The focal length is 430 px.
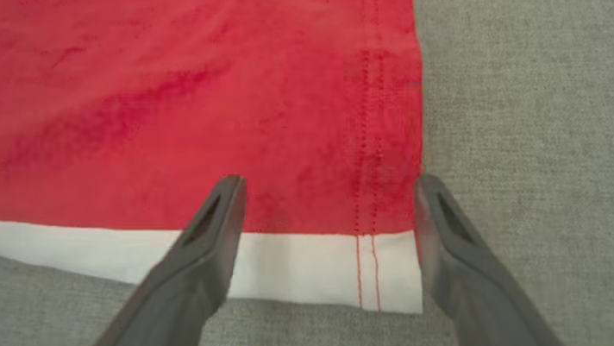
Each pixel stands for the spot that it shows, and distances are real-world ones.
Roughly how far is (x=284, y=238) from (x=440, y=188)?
0.05 meters

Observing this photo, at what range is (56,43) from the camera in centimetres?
18.3

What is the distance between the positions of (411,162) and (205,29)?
9.7 centimetres

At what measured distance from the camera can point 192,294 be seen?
3.20 inches

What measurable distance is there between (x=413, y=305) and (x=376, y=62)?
7.2 centimetres

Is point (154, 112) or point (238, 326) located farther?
point (154, 112)

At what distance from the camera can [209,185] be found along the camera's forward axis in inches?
5.47

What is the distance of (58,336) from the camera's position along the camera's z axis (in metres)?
0.14

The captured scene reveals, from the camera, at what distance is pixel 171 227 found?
13.8 centimetres

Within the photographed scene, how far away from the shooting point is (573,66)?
0.457ft

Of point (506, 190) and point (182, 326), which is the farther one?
point (506, 190)

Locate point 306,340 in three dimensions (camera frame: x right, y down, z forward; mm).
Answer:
(0, 46, 121)

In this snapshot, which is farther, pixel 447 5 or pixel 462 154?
pixel 447 5

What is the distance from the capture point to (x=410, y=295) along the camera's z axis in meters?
0.12

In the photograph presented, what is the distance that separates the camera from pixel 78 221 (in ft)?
0.49

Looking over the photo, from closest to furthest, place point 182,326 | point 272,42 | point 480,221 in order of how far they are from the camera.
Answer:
point 182,326
point 480,221
point 272,42

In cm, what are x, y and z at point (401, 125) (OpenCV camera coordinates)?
(2.8, -1.4, 12.3)

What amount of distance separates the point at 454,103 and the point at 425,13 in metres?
0.04

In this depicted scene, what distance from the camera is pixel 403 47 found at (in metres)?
0.13

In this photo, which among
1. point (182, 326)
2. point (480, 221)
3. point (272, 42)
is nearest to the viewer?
point (182, 326)

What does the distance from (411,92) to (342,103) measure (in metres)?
0.02

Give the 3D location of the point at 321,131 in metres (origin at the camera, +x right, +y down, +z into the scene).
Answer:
(0.004, -0.013, 0.129)

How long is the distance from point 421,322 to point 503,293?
0.05 meters
